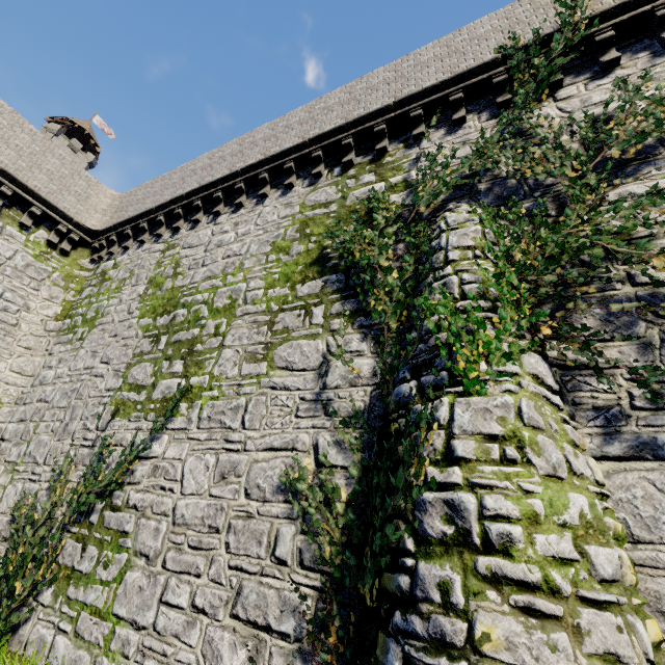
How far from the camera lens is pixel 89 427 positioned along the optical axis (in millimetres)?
9016

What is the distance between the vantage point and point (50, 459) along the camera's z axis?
910 centimetres

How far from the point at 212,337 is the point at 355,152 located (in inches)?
264

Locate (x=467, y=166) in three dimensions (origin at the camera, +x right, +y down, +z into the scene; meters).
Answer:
(2.81, -3.47, 6.95)

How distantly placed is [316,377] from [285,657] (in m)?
4.08

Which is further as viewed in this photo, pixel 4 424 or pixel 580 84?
pixel 4 424

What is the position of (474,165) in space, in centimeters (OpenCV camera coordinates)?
(316, -372, 741)

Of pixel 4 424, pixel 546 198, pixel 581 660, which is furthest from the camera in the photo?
pixel 4 424

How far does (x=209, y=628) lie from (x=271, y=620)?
115cm

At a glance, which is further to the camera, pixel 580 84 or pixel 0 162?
pixel 0 162

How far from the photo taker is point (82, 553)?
700cm

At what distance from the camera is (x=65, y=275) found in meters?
14.2

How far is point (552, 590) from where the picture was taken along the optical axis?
3.04 metres

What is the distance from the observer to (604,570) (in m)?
3.12

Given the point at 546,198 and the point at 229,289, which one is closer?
the point at 546,198

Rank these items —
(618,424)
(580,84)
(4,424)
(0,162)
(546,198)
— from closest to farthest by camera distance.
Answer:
(618,424) < (546,198) < (580,84) < (4,424) < (0,162)

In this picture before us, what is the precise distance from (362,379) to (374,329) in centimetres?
132

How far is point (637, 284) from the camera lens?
484 centimetres

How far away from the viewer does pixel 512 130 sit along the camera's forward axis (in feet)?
22.7

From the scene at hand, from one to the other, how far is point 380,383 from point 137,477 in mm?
5894

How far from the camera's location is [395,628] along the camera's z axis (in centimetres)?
357

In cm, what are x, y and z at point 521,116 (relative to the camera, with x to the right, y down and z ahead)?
(398, -455, 701)

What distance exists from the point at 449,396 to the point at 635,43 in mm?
8978
